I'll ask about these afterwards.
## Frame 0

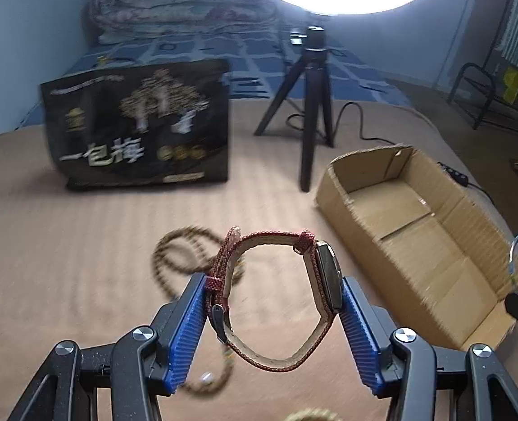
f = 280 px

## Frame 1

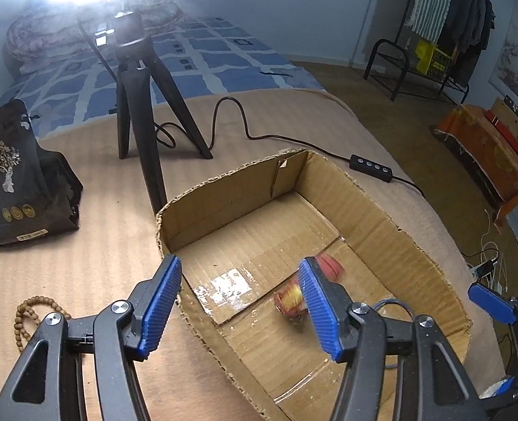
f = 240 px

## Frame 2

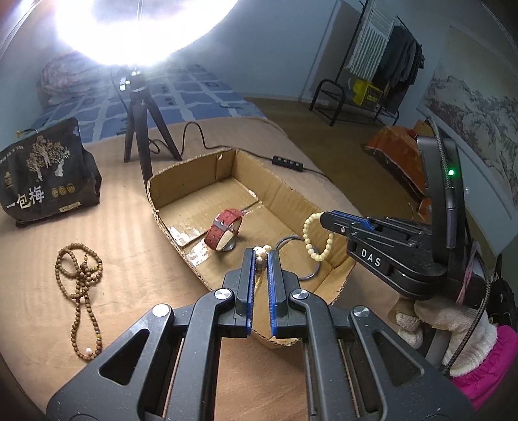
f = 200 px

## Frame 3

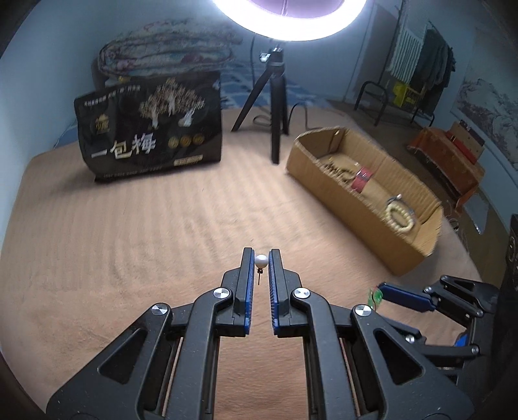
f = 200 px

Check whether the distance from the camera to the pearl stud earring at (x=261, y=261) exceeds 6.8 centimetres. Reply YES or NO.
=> YES.
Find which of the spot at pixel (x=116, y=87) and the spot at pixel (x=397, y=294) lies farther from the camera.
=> The spot at pixel (x=116, y=87).
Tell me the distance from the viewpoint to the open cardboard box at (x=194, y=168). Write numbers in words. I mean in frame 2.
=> Thirty centimetres.
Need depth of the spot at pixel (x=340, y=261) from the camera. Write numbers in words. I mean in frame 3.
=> Twenty-three centimetres.
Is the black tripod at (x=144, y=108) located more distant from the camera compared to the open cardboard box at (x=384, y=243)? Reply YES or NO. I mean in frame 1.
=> NO.
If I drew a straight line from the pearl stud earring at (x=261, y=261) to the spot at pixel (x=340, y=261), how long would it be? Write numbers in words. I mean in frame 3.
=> Fifteen centimetres.
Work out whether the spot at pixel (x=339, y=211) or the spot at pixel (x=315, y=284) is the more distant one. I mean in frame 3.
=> The spot at pixel (x=339, y=211).
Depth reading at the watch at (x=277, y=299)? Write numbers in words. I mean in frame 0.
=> Twenty-five centimetres.
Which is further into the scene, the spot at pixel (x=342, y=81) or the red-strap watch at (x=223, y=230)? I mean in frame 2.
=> The spot at pixel (x=342, y=81).
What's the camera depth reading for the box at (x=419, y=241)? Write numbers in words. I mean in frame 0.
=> Thirty-one centimetres.
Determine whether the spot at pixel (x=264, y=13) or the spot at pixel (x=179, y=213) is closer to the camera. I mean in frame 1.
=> The spot at pixel (x=179, y=213).
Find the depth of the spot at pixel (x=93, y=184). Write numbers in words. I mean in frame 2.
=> Twenty-four centimetres.
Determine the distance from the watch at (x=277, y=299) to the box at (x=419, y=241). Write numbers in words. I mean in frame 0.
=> Twenty centimetres.
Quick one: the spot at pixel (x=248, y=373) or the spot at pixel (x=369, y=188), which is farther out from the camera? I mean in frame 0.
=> The spot at pixel (x=369, y=188).
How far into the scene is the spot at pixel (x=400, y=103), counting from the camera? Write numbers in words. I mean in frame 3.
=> One hundred fifty-three centimetres.
